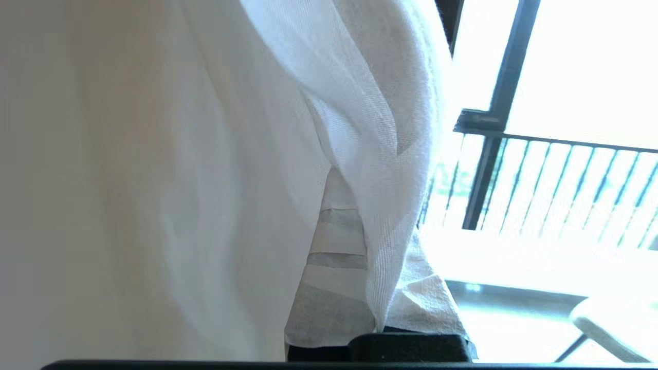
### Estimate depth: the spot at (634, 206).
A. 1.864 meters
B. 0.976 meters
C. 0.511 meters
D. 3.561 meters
A

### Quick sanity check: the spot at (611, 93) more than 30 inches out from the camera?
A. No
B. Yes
B

